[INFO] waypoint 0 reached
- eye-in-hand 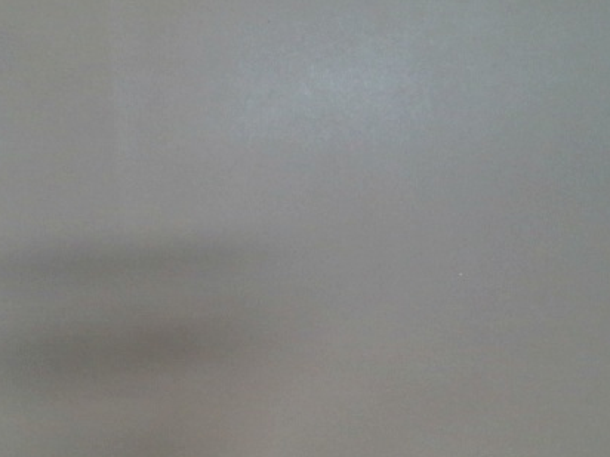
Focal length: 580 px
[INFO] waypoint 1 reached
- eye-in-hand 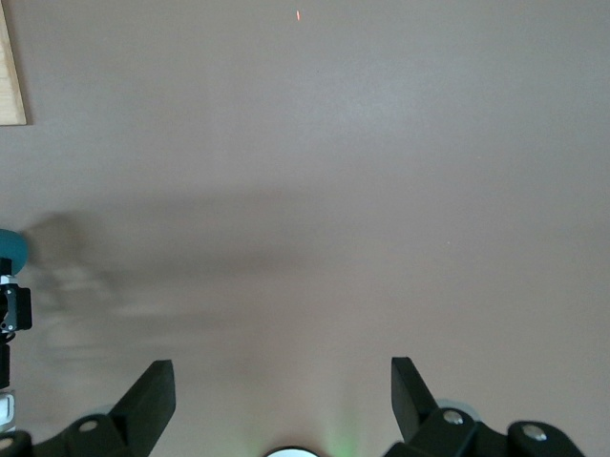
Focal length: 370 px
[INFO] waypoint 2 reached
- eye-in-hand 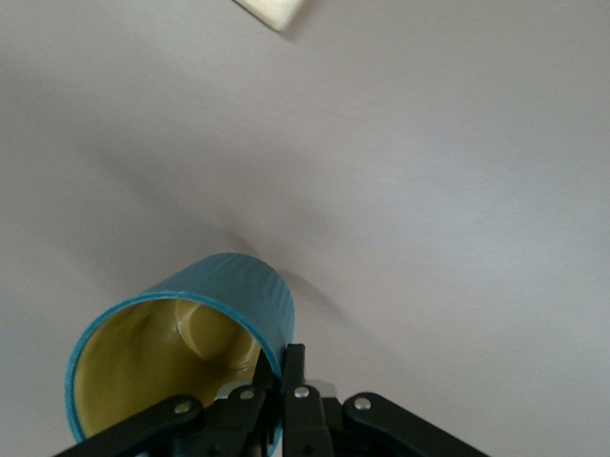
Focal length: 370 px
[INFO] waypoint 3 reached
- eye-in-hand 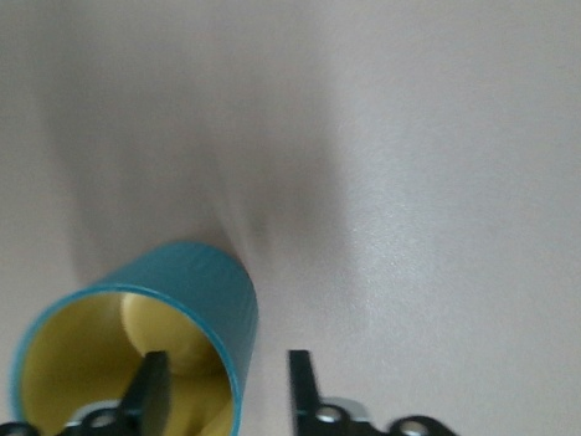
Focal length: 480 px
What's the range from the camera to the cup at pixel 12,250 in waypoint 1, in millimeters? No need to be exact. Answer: 551 mm
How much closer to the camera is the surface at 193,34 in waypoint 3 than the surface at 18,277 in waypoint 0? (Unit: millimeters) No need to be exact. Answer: 366 mm
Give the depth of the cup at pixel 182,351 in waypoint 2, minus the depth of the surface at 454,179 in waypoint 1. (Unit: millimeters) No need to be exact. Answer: -371 mm
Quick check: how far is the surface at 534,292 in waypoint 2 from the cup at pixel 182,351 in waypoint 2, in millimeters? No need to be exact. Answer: 233 mm
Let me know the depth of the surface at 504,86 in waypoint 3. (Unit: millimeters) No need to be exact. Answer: 235 mm
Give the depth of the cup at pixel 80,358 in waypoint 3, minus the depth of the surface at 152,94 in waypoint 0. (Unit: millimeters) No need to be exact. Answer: -391 mm
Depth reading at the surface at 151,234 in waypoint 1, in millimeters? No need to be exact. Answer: 596 mm
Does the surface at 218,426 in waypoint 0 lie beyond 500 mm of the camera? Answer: Yep
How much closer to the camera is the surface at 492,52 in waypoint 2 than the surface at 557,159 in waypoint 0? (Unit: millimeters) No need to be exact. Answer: 406 mm
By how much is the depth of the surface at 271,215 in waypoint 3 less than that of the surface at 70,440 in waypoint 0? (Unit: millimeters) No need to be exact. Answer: 385 mm
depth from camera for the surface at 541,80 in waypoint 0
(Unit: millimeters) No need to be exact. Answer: 627 mm
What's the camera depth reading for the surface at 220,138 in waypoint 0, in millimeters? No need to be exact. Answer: 603 mm
